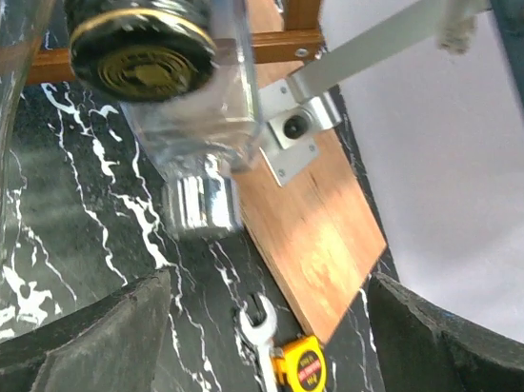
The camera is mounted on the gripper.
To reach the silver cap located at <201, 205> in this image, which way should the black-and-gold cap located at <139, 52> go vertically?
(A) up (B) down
B
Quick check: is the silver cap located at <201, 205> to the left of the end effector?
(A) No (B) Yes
B
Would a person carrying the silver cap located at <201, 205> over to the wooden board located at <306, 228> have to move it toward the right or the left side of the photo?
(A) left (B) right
B
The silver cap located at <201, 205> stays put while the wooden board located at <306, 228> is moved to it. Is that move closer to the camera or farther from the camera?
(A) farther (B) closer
B
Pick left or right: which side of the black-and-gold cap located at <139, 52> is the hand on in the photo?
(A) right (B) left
A
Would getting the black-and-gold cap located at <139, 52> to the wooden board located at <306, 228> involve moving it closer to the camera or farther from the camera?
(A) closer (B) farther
B
